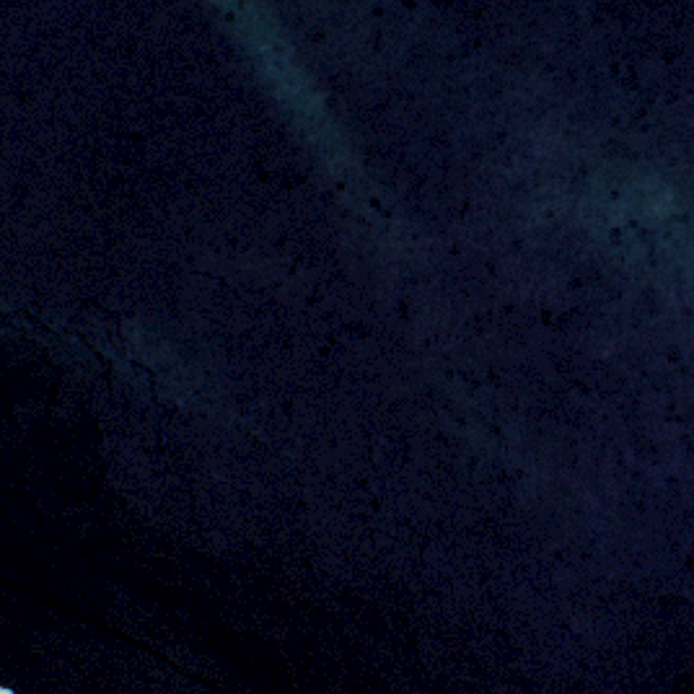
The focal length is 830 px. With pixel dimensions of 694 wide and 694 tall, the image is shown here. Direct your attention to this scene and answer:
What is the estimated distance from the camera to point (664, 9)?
27.6 inches

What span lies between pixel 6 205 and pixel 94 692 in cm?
81

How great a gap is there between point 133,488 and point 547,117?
60 cm

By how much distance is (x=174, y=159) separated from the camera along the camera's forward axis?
32.8 inches

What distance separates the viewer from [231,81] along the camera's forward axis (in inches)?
31.4

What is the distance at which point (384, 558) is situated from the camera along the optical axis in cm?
91

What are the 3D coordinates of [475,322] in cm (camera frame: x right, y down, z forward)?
(13, -3, 79)

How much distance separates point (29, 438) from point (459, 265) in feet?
1.72

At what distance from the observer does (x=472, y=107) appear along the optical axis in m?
0.76

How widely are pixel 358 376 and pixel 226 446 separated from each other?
170 millimetres

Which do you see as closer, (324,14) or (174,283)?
(324,14)

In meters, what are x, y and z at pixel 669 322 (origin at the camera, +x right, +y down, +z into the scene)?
(0.30, -0.02, 0.74)

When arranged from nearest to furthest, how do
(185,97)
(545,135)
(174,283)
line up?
(545,135) < (185,97) < (174,283)

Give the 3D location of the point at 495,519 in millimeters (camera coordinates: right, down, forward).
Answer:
(152, 166, 842)

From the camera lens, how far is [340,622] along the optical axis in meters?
0.96

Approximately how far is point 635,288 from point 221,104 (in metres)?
0.43

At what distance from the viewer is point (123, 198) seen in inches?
34.0

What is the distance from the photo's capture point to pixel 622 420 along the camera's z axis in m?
0.77

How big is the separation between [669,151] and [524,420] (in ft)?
0.96

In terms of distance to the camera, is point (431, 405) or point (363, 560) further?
point (363, 560)

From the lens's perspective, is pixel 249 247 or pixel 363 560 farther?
pixel 363 560

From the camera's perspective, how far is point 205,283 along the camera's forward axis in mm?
873

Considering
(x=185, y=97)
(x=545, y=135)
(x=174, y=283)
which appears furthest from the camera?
(x=174, y=283)
